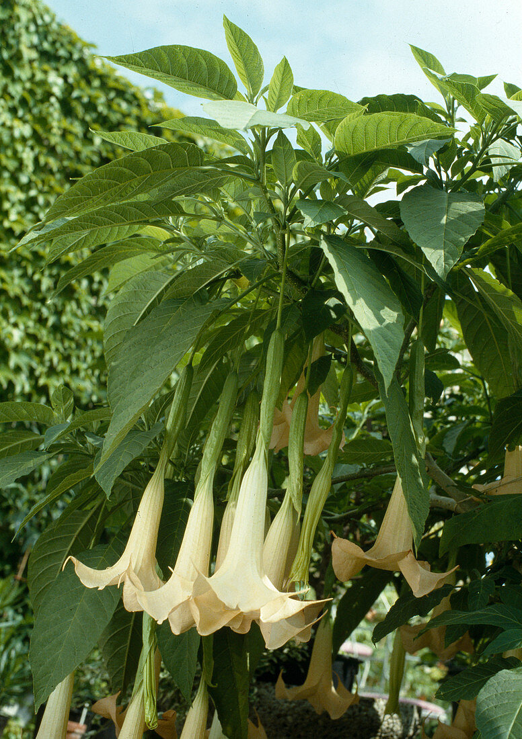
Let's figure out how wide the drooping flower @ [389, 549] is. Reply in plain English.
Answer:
Something like 11.9cm.
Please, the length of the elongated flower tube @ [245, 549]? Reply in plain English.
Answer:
26.8cm or so.
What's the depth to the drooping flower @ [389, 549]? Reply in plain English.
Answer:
About 89.3cm.
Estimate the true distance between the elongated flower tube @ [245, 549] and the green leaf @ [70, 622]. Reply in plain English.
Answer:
29.3cm
